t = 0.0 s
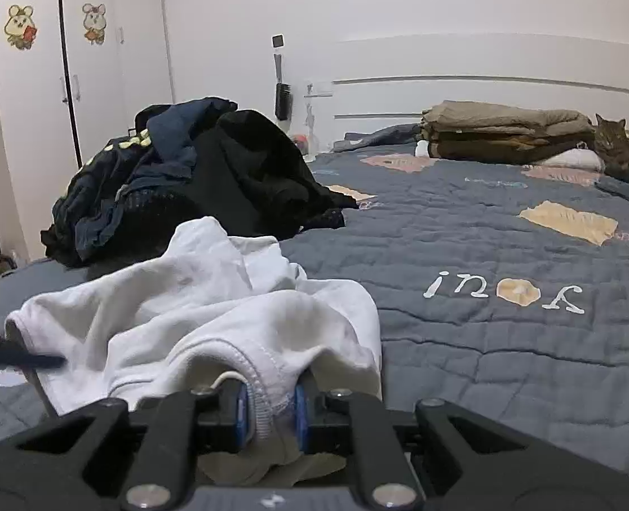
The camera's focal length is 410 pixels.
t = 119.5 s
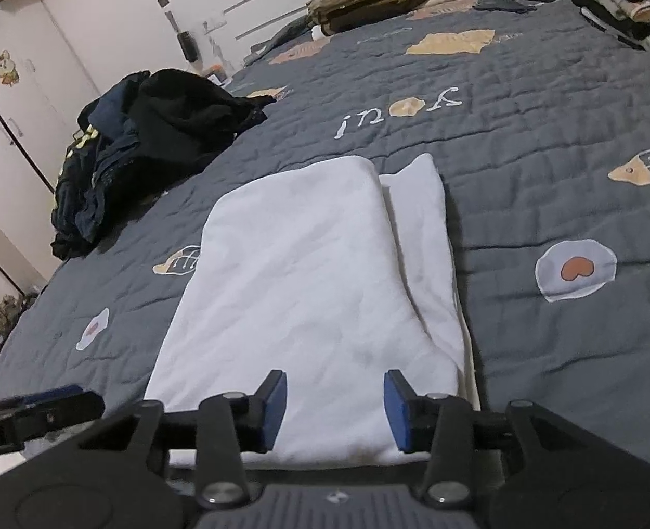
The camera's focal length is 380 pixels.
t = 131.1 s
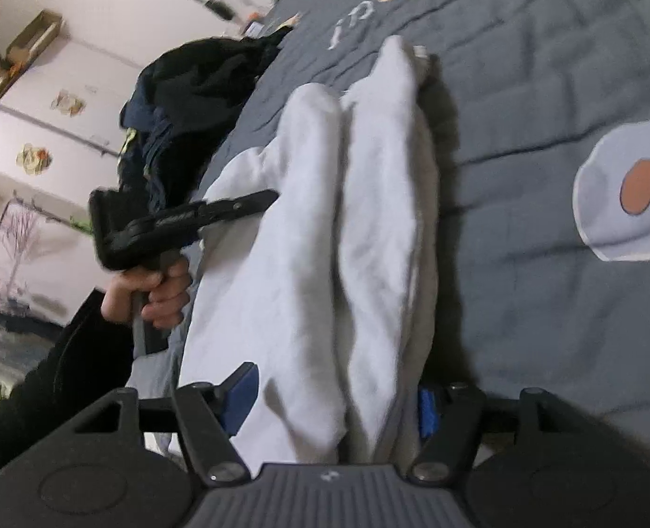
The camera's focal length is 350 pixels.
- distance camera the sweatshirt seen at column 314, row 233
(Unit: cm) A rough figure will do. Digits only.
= 16
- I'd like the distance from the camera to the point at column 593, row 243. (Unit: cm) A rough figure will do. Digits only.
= 10
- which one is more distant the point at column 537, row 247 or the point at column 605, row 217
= point at column 537, row 247
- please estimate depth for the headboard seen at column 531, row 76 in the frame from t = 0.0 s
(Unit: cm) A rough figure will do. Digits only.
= 142
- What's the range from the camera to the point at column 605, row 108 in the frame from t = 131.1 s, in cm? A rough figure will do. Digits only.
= 11
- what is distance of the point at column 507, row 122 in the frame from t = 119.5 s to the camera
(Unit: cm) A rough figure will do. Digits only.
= 42
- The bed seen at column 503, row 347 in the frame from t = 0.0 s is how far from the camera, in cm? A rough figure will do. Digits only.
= 37
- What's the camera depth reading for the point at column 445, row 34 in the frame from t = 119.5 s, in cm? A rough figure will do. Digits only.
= 83
